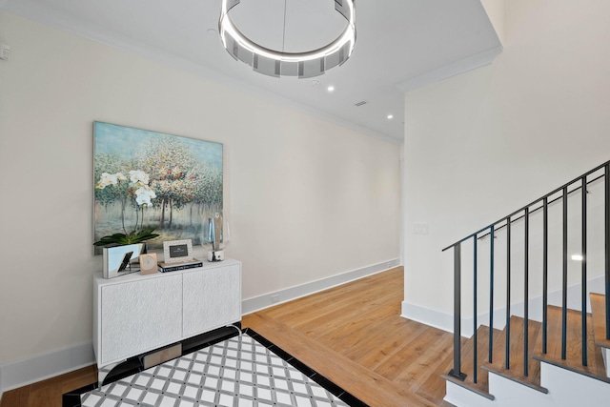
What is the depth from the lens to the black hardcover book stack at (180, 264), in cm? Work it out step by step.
Opposite edges: (158, 268), (202, 262)
True size parallel to the image plane ≈ 39.2 cm
Apparent size = √((202 − 158)² + (268 − 262)²) = 44 px
Focal length ≈ 280 px
Distance = focal length × true size / apparent size = 280 × 39.2 / 44 = 249.5 cm
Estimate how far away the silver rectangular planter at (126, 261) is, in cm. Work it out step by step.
Opposite edges: (102, 250), (144, 250)
True size parallel to the image plane ≈ 33.0 cm
Apparent size = 144 − 102 = 42 px
Distance = focal length × true size / apparent size = 280 × 33.0 / 42 = 220.0 cm
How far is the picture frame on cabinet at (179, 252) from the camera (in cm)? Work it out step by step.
Opposite edges: (163, 251), (192, 251)
True size parallel to the image plane ≈ 26.8 cm
Apparent size = 192 − 163 = 29 px
Distance = focal length × true size / apparent size = 280 × 26.8 / 29 = 258.8 cm
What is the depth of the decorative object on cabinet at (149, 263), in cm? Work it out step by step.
Opposite edges: (148, 253), (148, 274)
True size parallel to the image plane ≈ 17.1 cm
Apparent size = 274 − 253 = 21 px
Distance = focal length × true size / apparent size = 280 × 17.1 / 21 = 228.0 cm
